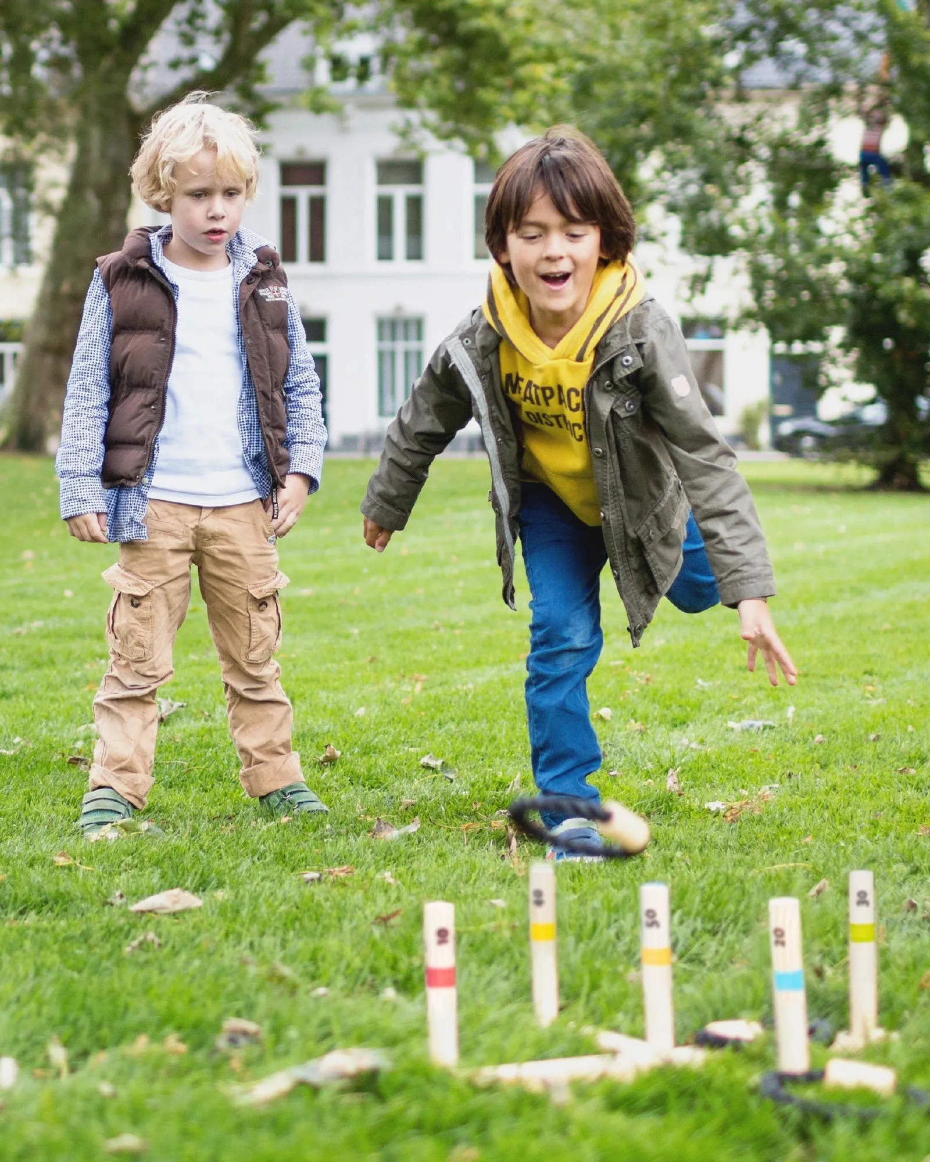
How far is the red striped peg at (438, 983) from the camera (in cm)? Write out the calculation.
Edge pixels: (437, 901), (443, 1065)
True size: about 25.4 cm
Apparent size = sqrt((443 - 437)^2 + (1065 - 901)^2) = 164 px
Focal length: about 1480 px
Depth = focal length * true size / apparent size = 1480 * 25.4 / 164 = 229.2 cm
